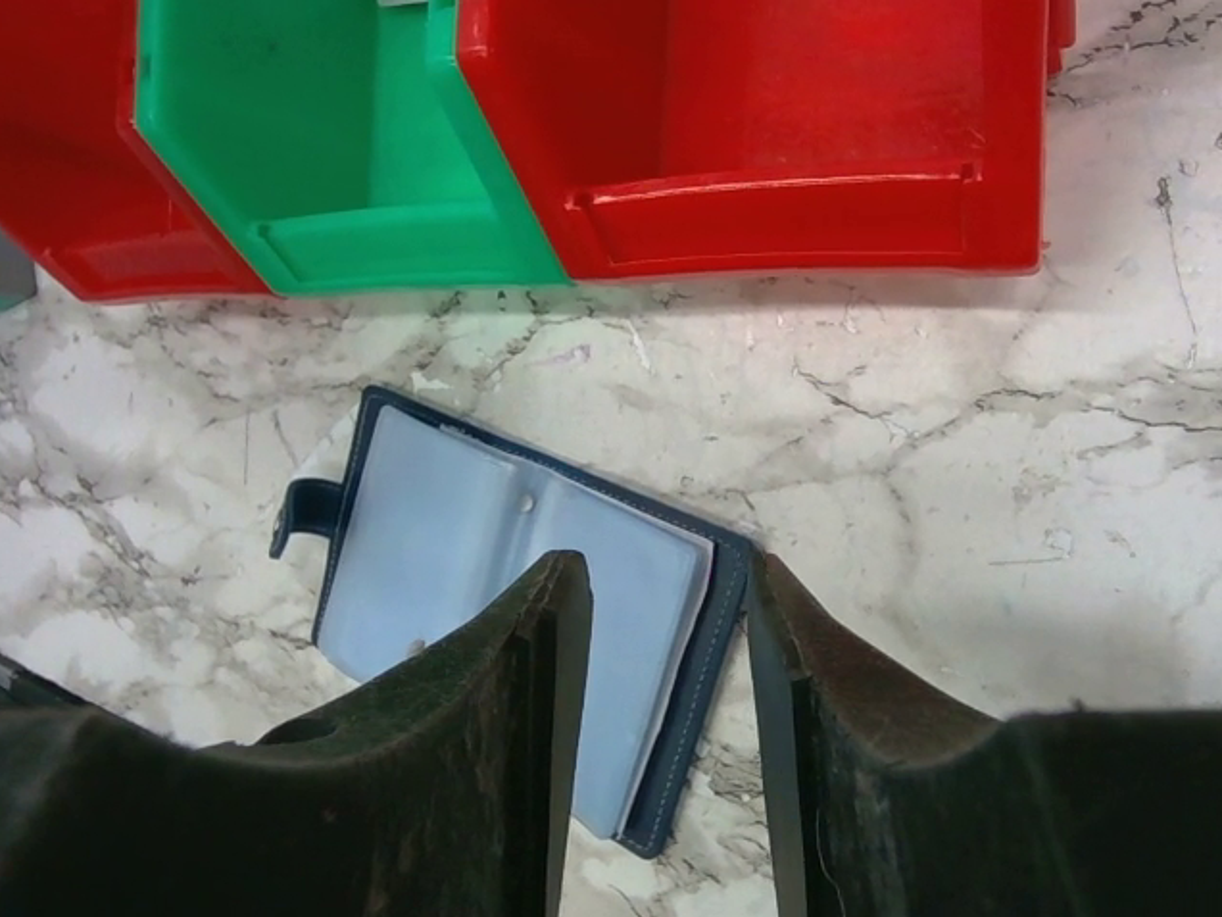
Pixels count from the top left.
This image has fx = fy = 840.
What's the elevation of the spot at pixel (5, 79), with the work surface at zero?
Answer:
Its height is 6.2 cm.
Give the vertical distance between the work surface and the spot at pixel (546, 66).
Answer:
Its height is 6.1 cm.
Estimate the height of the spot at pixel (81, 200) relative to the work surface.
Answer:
Its height is 3.7 cm.
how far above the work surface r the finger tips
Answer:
The drop is 8.9 cm.
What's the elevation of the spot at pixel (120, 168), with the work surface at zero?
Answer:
It's 2.4 cm up.
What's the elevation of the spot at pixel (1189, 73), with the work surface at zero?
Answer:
Its height is 0.0 cm.
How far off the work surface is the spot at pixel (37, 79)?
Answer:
Its height is 5.2 cm.
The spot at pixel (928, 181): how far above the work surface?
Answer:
It's 4.6 cm up.
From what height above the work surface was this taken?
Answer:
The camera is at 22.0 cm.
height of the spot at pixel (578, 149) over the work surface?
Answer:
Its height is 4.7 cm.
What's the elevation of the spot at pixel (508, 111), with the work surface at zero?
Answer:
It's 6.9 cm up.
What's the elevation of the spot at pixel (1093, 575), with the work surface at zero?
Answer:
Its height is 0.0 cm.
